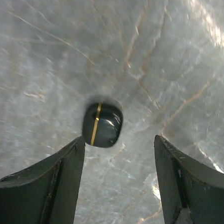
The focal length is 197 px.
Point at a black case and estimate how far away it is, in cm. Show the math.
Pixel: (103, 125)
Edge pixels: (98, 147), (105, 102)
Apparent size = sqrt((105 - 98)^2 + (147 - 102)^2) = 46 px
Actual size: about 5.2 cm
Depth = focal length * actual size / apparent size = 197 * 5.2 / 46 = 22.3 cm
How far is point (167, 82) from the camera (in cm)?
21.8
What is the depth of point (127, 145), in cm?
25.2
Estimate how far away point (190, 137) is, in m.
0.248
